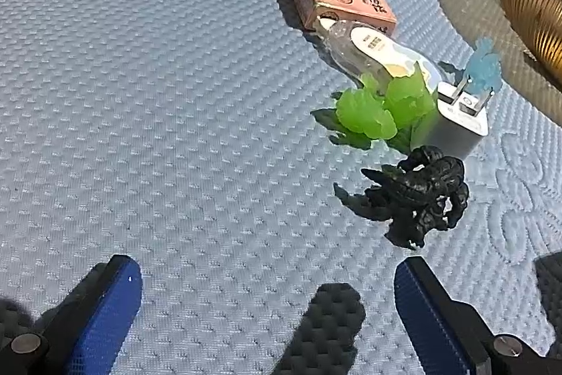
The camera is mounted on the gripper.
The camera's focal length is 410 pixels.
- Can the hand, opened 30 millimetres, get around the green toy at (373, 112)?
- yes
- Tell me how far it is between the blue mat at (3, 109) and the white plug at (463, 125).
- Close to 19.3 centimetres.
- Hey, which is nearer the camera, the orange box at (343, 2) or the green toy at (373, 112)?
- The green toy is closest.
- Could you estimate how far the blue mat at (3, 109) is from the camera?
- 14.4 centimetres, roughly.
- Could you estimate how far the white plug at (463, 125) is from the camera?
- The white plug at (463, 125) sits about 15.9 centimetres away.
